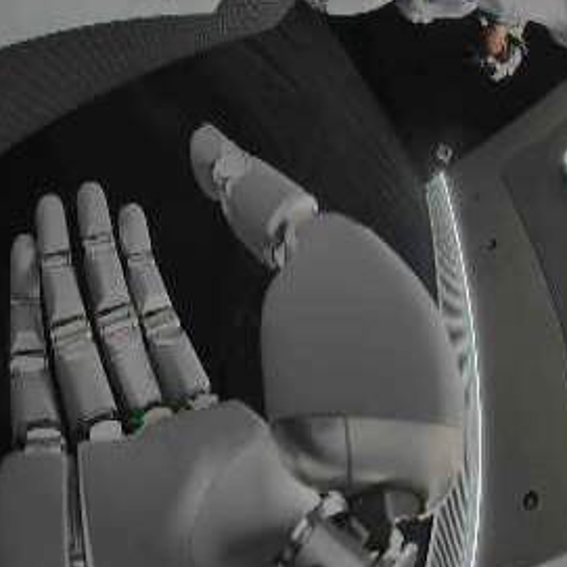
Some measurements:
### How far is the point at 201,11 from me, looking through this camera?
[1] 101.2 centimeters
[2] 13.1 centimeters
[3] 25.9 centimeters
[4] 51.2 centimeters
3

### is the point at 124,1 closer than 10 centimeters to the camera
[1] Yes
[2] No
2

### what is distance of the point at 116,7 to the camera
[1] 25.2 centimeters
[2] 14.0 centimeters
2

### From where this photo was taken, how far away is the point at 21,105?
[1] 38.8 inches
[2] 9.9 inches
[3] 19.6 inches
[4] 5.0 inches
4

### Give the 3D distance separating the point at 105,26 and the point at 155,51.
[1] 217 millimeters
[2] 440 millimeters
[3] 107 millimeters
3

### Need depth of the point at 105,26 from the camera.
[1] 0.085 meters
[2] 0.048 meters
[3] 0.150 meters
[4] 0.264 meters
3

